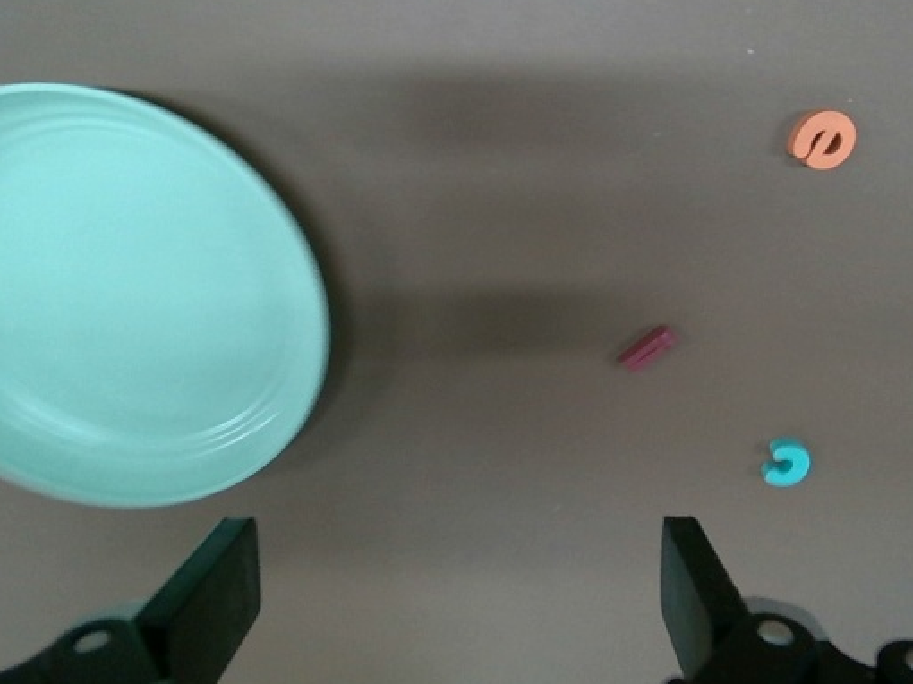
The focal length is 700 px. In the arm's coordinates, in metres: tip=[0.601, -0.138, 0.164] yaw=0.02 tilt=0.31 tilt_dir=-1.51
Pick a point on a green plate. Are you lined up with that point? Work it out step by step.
Green plate: pixel (104, 289)
Going straight down, the gripper lands at: (476, 264)
Error right in the image ≈ -0.169 m
Error up in the image ≈ -0.007 m
Image right, in the arm's axes = (cos(yaw), sin(yaw)) = (cos(0.02), sin(0.02)) = (1.000, 0.020)
Image up, in the arm's axes = (-sin(yaw), cos(yaw)) = (-0.020, 1.000)
Move = error right × image right + error up × image up = -0.169 × (1.000, 0.020) + (-0.007) × (-0.020, 1.000) = (-0.169, -0.010) m
New position = tip + move = (0.601, -0.138) + (-0.169, -0.010) = (0.432, -0.148) m
Distance to move = √((-0.169)² + (-0.010)²) = 0.169 m
Lined up (within 0.02 m)? 0.169 ≥ 0.02, so no
